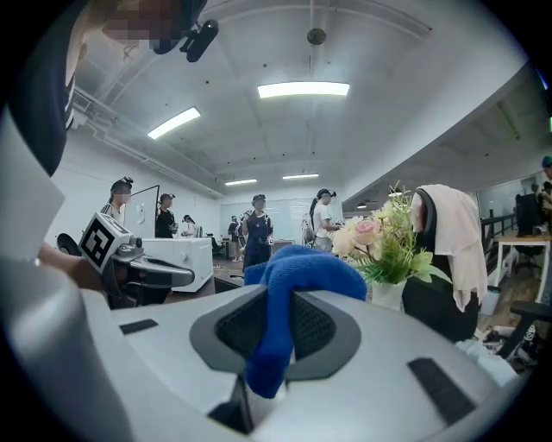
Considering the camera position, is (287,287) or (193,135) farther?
(193,135)

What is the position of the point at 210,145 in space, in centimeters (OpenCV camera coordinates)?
(-212.2, -230.5, 340.6)

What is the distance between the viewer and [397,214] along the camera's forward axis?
0.123 meters

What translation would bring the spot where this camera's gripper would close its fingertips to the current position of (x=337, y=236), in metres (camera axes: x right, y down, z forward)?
(0.093, -0.030, 0.073)

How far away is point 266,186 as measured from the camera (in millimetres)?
5250

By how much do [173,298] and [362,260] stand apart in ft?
2.320

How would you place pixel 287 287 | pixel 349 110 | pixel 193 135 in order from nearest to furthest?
pixel 287 287, pixel 349 110, pixel 193 135

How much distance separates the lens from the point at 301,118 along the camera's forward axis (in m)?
2.736

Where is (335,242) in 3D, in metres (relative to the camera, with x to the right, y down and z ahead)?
(0.084, 0.032, 0.182)

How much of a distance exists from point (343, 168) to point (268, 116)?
326.2 cm

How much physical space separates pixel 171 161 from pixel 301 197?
4716mm

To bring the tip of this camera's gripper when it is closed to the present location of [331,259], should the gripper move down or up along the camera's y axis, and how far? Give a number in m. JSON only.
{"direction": "up", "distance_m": 0.021}

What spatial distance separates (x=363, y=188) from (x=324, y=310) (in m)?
4.286

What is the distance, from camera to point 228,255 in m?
4.595

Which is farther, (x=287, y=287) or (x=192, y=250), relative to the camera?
(x=192, y=250)

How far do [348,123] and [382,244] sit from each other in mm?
3973

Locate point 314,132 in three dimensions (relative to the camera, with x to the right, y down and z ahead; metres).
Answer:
(0.993, -2.462, 3.175)

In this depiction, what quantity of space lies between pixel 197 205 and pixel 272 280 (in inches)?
210.89

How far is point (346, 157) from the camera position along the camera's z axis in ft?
13.234

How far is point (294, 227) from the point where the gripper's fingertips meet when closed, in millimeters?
4863

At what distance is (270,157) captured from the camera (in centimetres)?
447.7

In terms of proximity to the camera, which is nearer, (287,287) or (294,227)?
(287,287)

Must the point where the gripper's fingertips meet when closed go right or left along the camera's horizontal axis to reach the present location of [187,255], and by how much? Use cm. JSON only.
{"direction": "left", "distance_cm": 40.6}

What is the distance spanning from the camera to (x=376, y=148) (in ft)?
7.860

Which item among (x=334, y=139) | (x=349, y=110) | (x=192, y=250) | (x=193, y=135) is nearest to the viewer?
(x=192, y=250)

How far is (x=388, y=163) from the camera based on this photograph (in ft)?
7.064

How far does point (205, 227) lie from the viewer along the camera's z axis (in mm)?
4728
